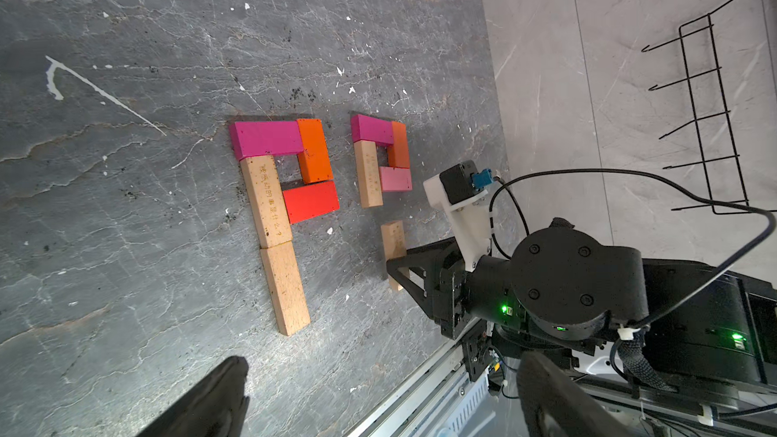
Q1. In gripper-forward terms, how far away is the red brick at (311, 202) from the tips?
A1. Around 7.6 in.

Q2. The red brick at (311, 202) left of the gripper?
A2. Yes.

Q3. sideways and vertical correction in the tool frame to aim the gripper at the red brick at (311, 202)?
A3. 2.7 in to the left, 1.4 in down.

